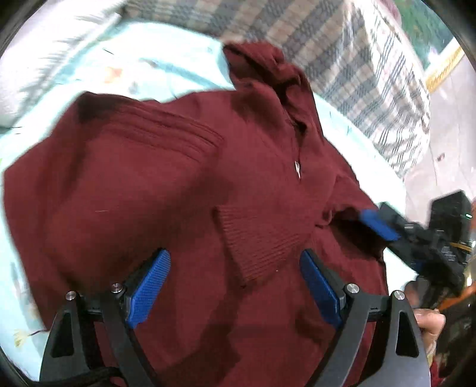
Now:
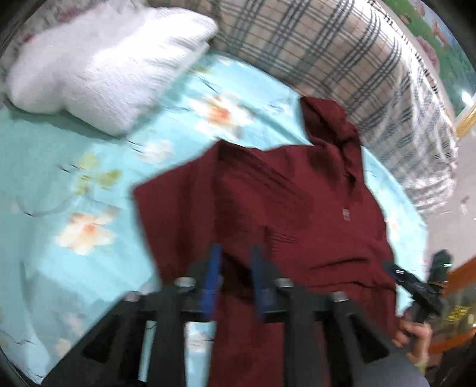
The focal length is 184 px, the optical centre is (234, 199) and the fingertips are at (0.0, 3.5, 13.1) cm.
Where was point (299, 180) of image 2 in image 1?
[215, 129]
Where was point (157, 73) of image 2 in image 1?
[51, 51]
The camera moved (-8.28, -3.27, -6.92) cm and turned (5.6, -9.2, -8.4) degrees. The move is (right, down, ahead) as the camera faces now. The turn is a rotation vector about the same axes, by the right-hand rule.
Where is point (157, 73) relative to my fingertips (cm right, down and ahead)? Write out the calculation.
Same point in image 1: (51, 51)
Lens distortion: too large to triangulate
Depth by eye ≈ 18.6 cm
Right of the camera ≈ -10.2 cm
Down from the camera ≈ -16.8 cm
Offset = (right, down, depth) - fingertips = (-10.2, -16.8, 18.6) - (0.0, 3.5, 13.1) = (-10.2, -20.3, 5.5) cm
Would closing now pinch that exact spot? no
